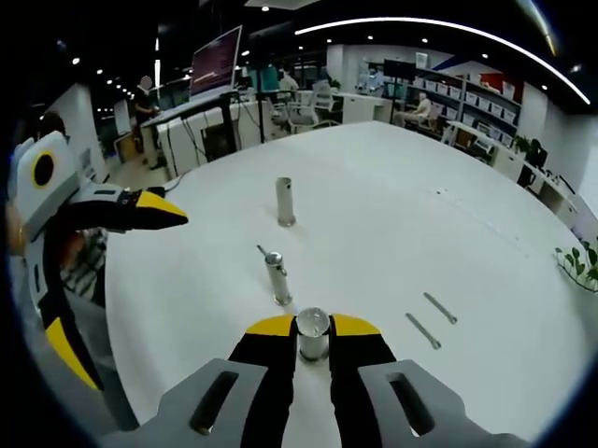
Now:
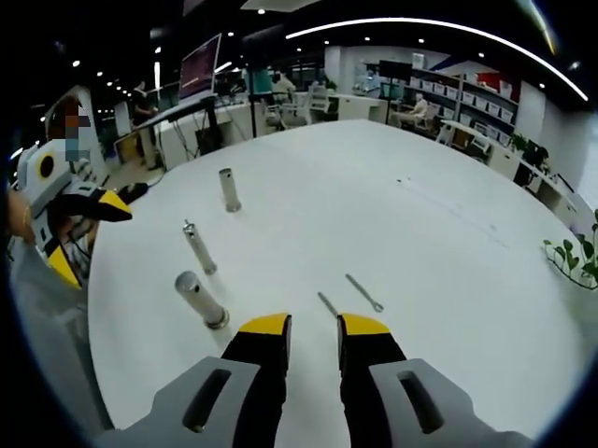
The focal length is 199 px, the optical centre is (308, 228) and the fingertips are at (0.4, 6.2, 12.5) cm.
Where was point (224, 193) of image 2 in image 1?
[278, 206]
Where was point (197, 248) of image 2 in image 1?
[277, 281]
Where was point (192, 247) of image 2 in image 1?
[272, 279]
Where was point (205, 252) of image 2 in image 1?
[284, 284]
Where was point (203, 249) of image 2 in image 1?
[283, 282]
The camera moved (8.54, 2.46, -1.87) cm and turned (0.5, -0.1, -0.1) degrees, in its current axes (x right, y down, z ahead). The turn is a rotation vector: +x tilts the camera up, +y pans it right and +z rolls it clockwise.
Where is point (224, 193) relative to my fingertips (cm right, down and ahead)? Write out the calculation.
Same point in image 1: (278, 206)
Lens distortion: too large to triangulate
Estimated depth ≈ 26.9 cm
Right of the camera ≈ -12.2 cm
Down from the camera ≈ -5.1 cm
Offset = (right, down, depth) − fingertips = (-12.2, -5.1, 26.9) − (0.4, 6.2, 12.5) = (-12.6, -11.3, 14.4) cm
Between the fingers? no
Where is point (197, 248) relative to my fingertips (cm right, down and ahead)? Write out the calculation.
Same point in image 1: (277, 281)
Lens distortion: too large to triangulate
Estimated depth ≈ 17.4 cm
Right of the camera ≈ -10.9 cm
Down from the camera ≈ 2.0 cm
Offset = (right, down, depth) − fingertips = (-10.9, 2.0, 17.4) − (0.4, 6.2, 12.5) = (-11.3, -4.2, 4.9) cm
Between the fingers? no
